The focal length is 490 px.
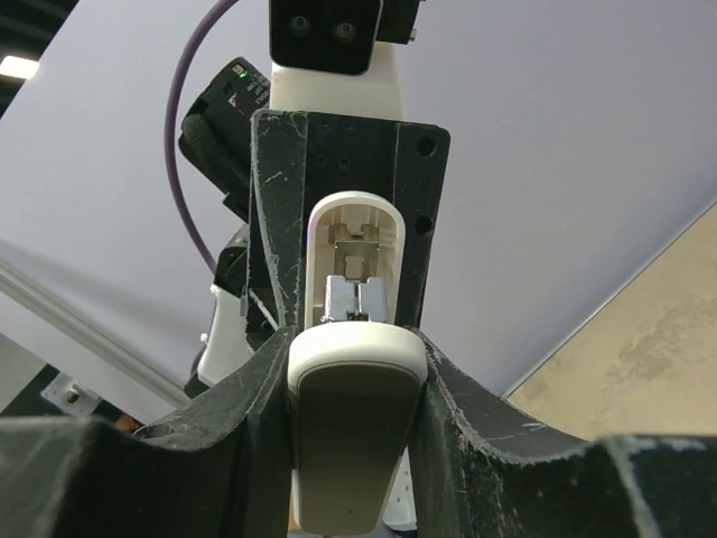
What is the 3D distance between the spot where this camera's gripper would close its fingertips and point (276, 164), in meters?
0.084

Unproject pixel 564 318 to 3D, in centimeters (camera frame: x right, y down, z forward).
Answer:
(36.8, 9.0, 87.0)

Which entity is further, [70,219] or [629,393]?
[70,219]

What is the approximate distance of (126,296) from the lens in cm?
83.8

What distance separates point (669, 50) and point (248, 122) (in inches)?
29.46

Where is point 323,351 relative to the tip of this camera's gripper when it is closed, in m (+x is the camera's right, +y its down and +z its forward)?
(-0.005, -0.012, -0.052)

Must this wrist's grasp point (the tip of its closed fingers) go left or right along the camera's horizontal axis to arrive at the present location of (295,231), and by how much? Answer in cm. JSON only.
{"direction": "left", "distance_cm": 2.1}

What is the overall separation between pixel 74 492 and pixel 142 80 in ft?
2.674

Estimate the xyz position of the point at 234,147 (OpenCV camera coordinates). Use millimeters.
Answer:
(-69, -68, 273)

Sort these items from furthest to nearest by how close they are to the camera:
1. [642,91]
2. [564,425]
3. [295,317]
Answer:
[642,91]
[564,425]
[295,317]

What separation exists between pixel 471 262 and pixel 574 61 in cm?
34.6

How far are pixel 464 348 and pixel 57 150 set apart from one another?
2.468 feet

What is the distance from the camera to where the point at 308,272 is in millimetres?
141

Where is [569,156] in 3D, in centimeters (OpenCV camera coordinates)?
(33.8, -18.0, 78.0)

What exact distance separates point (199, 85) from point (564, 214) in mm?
614

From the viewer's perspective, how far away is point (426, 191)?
0.640ft

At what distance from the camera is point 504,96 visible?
749 millimetres

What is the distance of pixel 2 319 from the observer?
103.7cm

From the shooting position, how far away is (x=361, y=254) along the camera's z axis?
145 millimetres

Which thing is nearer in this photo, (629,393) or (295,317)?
(295,317)

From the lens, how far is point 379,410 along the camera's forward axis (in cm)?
8.3

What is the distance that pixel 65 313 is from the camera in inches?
32.63

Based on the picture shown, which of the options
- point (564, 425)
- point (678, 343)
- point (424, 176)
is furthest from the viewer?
point (564, 425)

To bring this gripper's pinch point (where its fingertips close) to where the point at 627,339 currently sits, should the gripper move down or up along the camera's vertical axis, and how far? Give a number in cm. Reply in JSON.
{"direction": "down", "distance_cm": 7.5}

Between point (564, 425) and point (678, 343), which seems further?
point (564, 425)

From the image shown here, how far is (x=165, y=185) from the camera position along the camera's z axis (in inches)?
30.63

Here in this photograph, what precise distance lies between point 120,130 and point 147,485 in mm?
833
